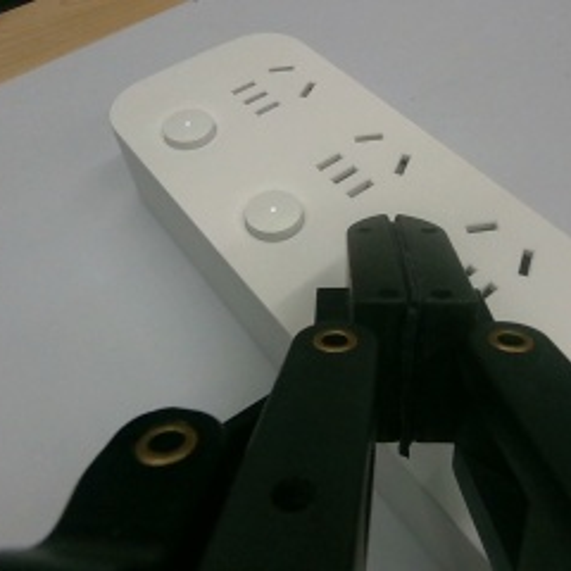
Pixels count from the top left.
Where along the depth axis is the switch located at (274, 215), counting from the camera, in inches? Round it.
Approximately 5 inches.
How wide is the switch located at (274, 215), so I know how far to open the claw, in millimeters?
Around 14 millimeters across.
